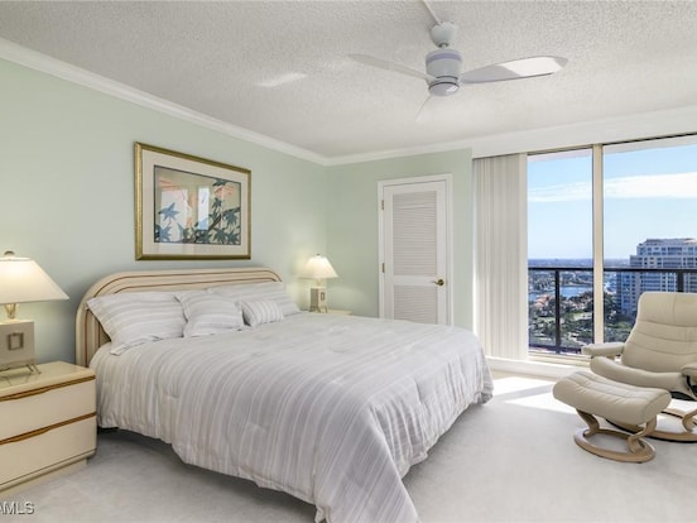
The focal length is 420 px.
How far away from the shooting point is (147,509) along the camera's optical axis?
213cm

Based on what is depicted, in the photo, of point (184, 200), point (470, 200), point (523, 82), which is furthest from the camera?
point (470, 200)

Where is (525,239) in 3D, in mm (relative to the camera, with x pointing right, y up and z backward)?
(1961, 244, -4628)

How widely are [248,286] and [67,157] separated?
1755 mm

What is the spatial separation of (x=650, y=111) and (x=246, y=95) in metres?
3.66

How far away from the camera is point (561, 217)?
4.86 meters

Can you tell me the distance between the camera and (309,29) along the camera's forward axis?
2462mm

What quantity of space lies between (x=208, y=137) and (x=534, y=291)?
161 inches

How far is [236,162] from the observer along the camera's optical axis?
439cm

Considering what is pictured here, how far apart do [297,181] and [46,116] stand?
2744 millimetres

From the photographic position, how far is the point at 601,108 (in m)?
3.77

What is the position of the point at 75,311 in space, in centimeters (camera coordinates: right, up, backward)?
(-196, -36, -305)

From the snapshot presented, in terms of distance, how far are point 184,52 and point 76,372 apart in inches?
83.1

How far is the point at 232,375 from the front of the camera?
2.26 metres

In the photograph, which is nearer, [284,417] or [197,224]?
[284,417]

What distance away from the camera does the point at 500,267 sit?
4779mm

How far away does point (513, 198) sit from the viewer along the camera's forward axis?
15.4 ft

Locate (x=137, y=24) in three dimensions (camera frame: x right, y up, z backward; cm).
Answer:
(-121, 136, -244)

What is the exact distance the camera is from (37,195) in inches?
113

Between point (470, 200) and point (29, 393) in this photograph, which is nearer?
point (29, 393)

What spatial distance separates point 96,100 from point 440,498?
140 inches

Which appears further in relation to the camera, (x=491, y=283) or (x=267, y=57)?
(x=491, y=283)

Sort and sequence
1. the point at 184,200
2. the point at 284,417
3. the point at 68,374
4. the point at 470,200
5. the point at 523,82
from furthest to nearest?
1. the point at 470,200
2. the point at 184,200
3. the point at 523,82
4. the point at 68,374
5. the point at 284,417
